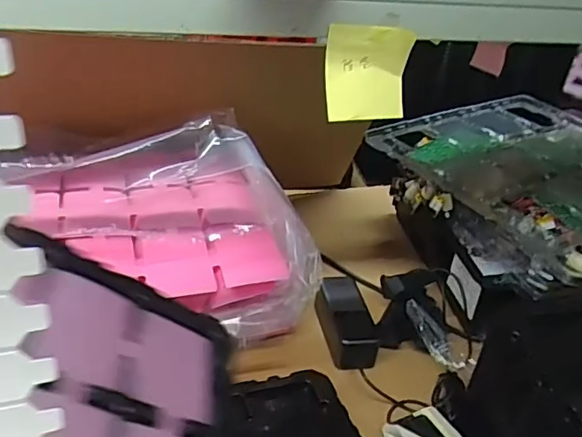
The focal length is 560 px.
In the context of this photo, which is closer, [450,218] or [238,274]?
[238,274]

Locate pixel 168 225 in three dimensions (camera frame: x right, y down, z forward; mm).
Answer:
(-146, 8, 660)

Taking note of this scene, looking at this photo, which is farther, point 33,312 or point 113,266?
point 113,266

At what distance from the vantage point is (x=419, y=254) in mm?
905

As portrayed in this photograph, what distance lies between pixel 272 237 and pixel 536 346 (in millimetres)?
297

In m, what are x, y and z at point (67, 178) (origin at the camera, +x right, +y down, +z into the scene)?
(-0.289, -0.052, 0.708)

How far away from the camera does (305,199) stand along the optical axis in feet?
3.541

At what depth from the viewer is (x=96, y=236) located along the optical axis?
24.32 inches

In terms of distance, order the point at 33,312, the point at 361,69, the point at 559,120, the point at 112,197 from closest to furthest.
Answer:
the point at 33,312, the point at 361,69, the point at 112,197, the point at 559,120

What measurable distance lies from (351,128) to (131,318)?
640 millimetres

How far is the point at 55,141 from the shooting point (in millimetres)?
902

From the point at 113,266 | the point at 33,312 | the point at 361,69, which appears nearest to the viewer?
the point at 33,312

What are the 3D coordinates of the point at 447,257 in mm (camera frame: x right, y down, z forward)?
(229, 58, 836)

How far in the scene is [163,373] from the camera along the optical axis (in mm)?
447

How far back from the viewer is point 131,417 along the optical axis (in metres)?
0.403

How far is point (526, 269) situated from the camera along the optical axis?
0.716 m

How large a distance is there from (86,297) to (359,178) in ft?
2.565

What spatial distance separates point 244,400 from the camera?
0.595m

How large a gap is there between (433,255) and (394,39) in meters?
0.461

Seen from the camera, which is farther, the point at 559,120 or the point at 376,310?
the point at 559,120

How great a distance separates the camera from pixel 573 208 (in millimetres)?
720

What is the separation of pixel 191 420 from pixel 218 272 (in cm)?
20.5

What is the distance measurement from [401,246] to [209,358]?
0.521 meters
